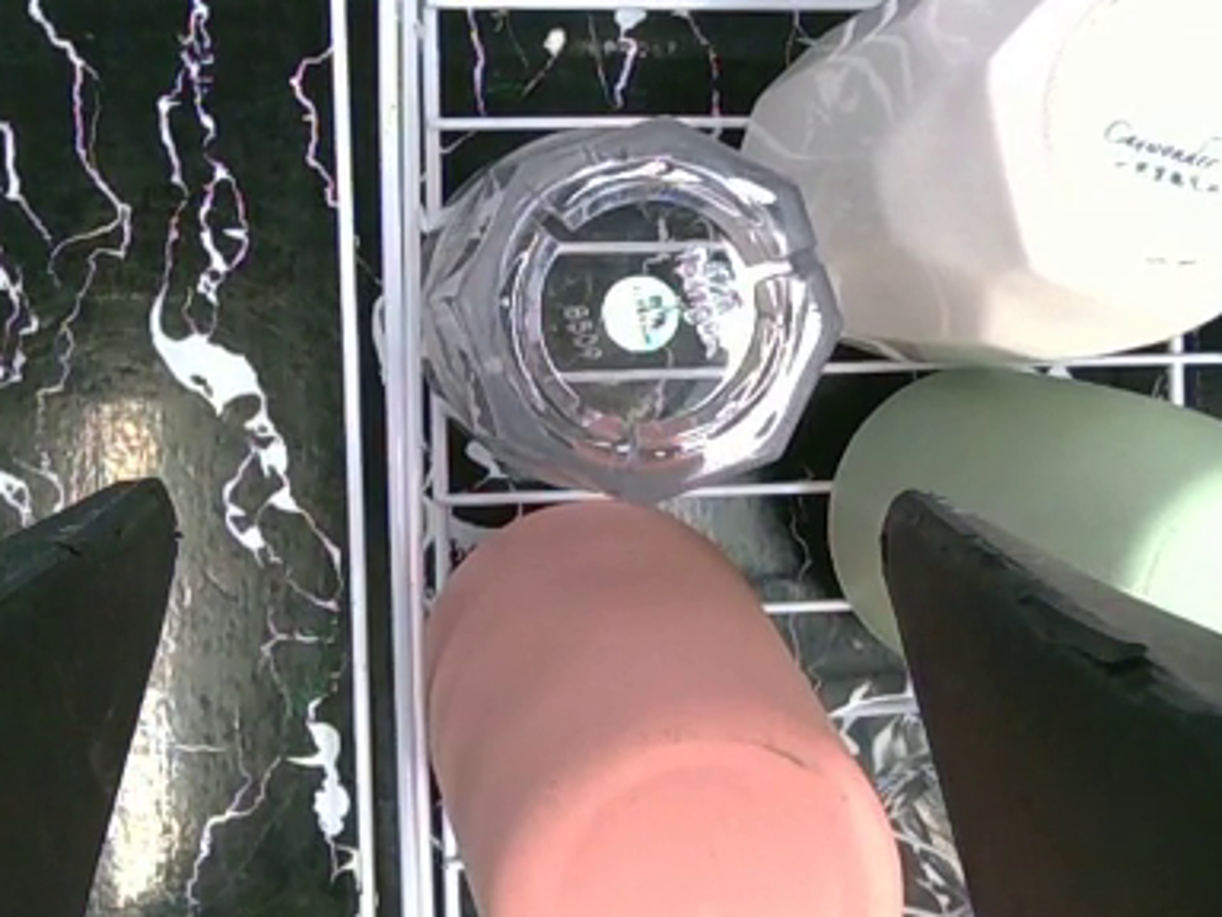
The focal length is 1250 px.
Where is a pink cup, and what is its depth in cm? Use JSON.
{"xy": [676, 835], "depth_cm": 17.3}
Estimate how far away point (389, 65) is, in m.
0.233
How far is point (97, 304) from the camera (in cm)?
30.6
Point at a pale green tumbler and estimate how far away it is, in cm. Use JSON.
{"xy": [1150, 495], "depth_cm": 20.8}
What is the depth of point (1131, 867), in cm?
8.9
